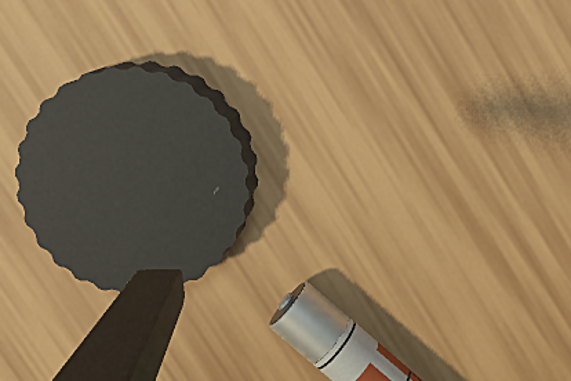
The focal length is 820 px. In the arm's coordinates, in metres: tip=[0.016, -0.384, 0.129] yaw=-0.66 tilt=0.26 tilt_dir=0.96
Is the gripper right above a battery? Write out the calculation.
Battery: at (362, 367)
Spot straight below the gripper: (408, 168)
Gap right in the image ≈ -0.011 m
Gap up in the image ≈ -0.046 m
Image right, in the arm's axes = (cos(yaw), sin(yaw)) = (cos(-0.66), sin(-0.66)) = (0.790, -0.613)
Image up, in the arm's axes = (-sin(yaw), cos(yaw)) = (0.613, 0.790)
Move = gap right × image right + gap up × image up = -0.011 × (0.790, -0.613) + (-0.046) × (0.613, 0.790) = (-0.037, -0.030) m
Target = tip + move = (0.016, -0.384) + (-0.037, -0.030) = (-0.021, -0.414) m
Length of the move = √((-0.037)² + (-0.030)²) = 0.048 m
Lined up (within 0.02 m)? 0.048 ≥ 0.02, so no
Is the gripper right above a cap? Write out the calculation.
Cap: at (135, 174)
Spot straight below the gripper: (408, 168)
Gap right in the image ≈ -0.066 m
Gap up in the image ≈ 0.000 m
Image right, in the arm's axes = (cos(yaw), sin(yaw)) = (cos(-0.66), sin(-0.66)) = (0.790, -0.613)
Image up, in the arm's axes = (-sin(yaw), cos(yaw)) = (0.613, 0.790)
Move = gap right × image right + gap up × image up = -0.066 × (0.790, -0.613) + 0.000 × (0.613, 0.790) = (-0.052, 0.040) m
Target = tip + move = (0.016, -0.384) + (-0.052, 0.040) = (-0.036, -0.344) m
Length of the move = √((-0.052)² + 0.040²) = 0.066 m
Lined up (within 0.02 m)? 0.066 ≥ 0.02, so no
